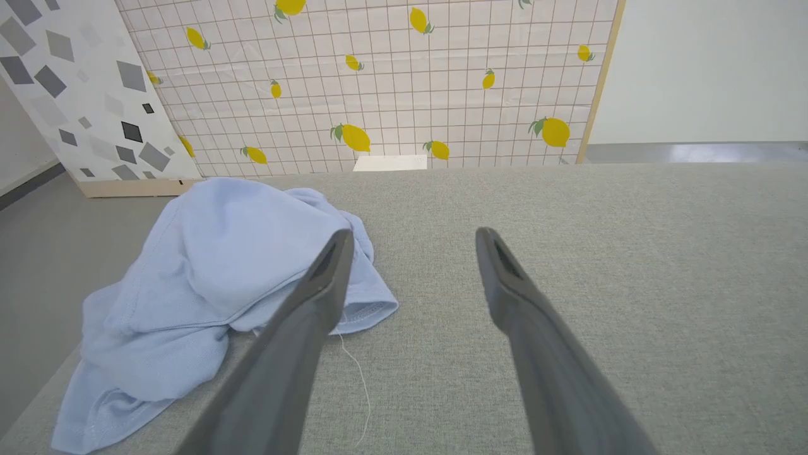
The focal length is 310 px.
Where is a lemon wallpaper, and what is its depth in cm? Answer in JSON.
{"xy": [301, 84], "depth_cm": 86.6}
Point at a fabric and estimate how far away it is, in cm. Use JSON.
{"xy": [660, 248], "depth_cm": 27.7}
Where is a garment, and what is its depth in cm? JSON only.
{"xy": [240, 234], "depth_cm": 25.5}
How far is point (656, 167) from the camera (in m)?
0.41
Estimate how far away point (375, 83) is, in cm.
84.9
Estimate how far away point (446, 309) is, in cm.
24.7
